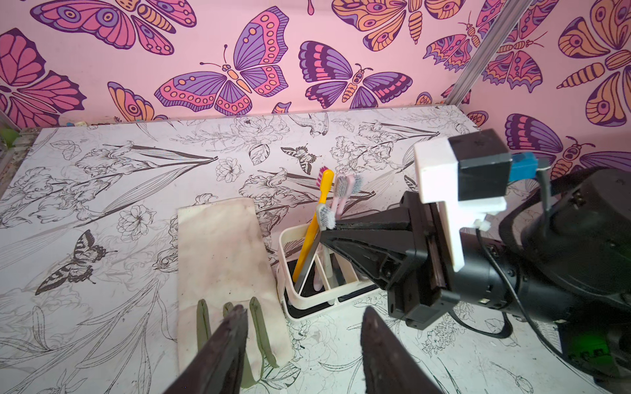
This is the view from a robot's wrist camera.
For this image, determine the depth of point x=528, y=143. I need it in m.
About 0.602 m.
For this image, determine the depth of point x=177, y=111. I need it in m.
About 0.540 m.
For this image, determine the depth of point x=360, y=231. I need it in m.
About 0.195 m.
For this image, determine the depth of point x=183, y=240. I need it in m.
About 0.348 m.
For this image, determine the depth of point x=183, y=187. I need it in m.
About 0.413 m.
